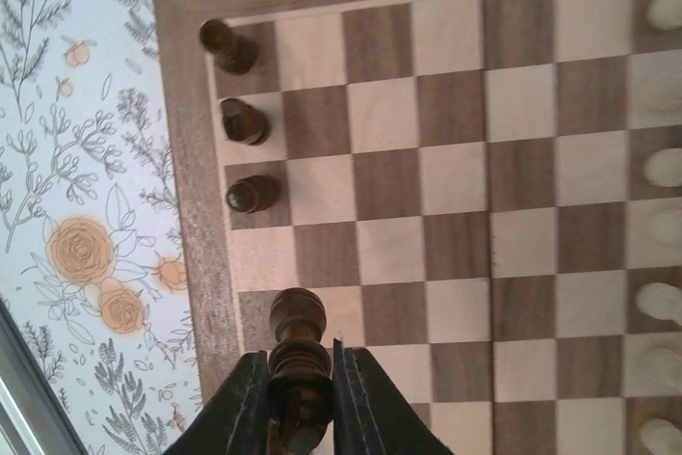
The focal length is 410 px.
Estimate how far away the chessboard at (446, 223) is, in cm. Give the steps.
True span ≈ 19.0 cm
Edge pixels: (222, 223), (646, 223)
Apparent span = 646 - 222 = 424 px
Distance = focal length × true span / apparent span = 410 × 19.0 / 424 = 18.4 cm
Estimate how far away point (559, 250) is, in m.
0.184
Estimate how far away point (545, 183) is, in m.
0.181
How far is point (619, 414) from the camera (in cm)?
19.2
